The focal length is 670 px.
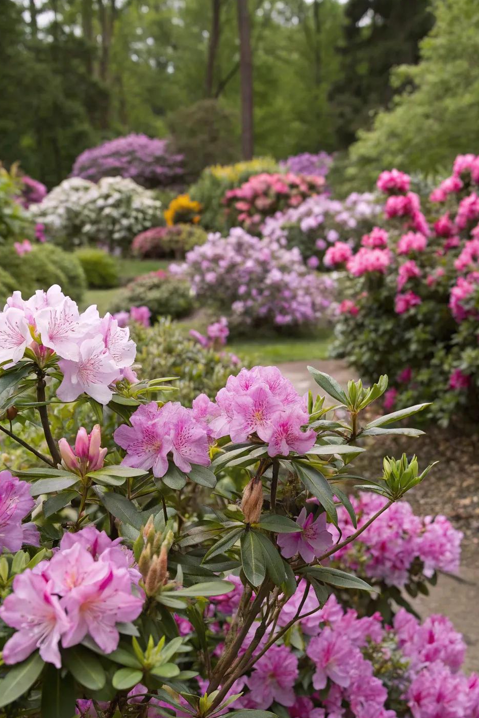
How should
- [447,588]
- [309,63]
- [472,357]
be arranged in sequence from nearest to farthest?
[447,588] < [472,357] < [309,63]

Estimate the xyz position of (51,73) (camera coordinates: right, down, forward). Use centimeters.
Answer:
(-638, -968, 2297)

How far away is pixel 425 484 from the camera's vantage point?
14.1 ft

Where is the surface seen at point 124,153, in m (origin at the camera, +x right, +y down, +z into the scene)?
(-3.42, -6.14, 20.16)

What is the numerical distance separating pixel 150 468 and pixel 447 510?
10.7 feet

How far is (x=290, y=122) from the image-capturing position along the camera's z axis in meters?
28.5

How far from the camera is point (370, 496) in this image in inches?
87.3

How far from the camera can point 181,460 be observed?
100cm

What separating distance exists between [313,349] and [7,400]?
672 centimetres

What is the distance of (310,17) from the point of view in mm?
32584

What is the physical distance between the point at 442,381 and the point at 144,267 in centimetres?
1052

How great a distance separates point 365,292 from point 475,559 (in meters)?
2.23

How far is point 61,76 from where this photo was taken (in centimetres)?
2439

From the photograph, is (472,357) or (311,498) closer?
(311,498)

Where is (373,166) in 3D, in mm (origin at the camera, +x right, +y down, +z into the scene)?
(2697, -3888, 13656)

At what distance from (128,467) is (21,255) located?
7474mm

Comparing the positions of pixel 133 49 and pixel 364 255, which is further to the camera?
pixel 133 49

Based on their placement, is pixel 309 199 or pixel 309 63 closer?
pixel 309 199

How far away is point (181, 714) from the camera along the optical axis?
3.71 ft

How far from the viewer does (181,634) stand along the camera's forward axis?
170cm

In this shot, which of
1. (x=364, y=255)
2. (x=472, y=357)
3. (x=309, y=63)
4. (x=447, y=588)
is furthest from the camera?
(x=309, y=63)

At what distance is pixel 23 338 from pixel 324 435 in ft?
1.62

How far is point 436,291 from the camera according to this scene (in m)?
4.49
